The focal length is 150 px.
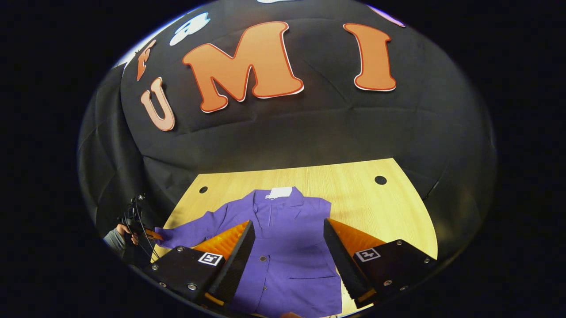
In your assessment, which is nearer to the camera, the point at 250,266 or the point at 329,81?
the point at 250,266

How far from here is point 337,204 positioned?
0.445 meters

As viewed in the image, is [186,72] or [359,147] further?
[359,147]

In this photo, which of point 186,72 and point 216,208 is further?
point 216,208

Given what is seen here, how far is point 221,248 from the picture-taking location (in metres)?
0.085

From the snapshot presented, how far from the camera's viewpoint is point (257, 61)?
0.299 metres

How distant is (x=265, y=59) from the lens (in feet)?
0.968

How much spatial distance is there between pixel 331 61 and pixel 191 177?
1.019 metres

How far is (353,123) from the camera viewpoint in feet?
1.462

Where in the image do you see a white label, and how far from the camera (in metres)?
[280, 191], 0.546 metres

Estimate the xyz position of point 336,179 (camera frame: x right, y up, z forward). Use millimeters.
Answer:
(215, -76, 555)

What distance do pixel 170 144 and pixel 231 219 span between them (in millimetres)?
557

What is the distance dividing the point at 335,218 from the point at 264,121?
43.6 centimetres

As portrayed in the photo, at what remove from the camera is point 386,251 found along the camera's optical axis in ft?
0.192

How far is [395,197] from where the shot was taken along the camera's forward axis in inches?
15.24

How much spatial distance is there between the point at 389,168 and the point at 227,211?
0.733 meters

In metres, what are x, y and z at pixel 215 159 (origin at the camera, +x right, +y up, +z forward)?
(-0.347, 0.021, 0.659)

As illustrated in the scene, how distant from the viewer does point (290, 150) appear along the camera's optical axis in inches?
23.02
